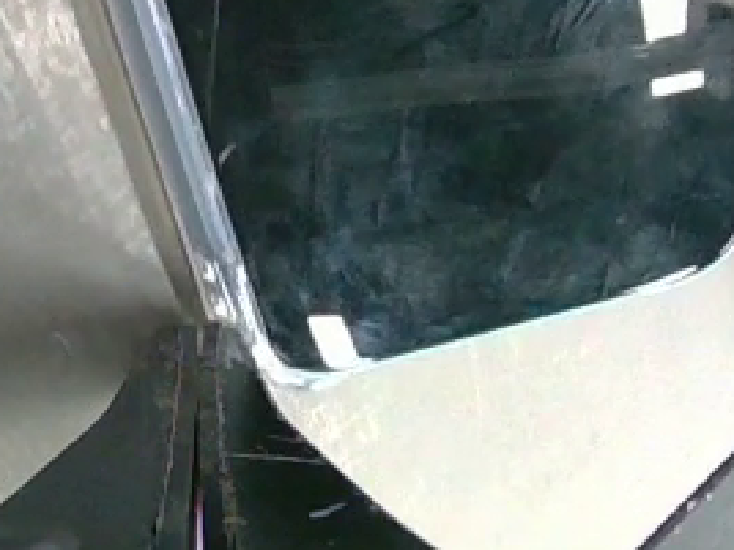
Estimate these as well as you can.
closest between the spot at x=280, y=206 and the spot at x=680, y=332: The spot at x=280, y=206.
depth to the spot at x=154, y=513: 84 millimeters.
the spot at x=15, y=31 depth: 115 millimeters.
depth at the spot at x=403, y=149: 146 millimeters.
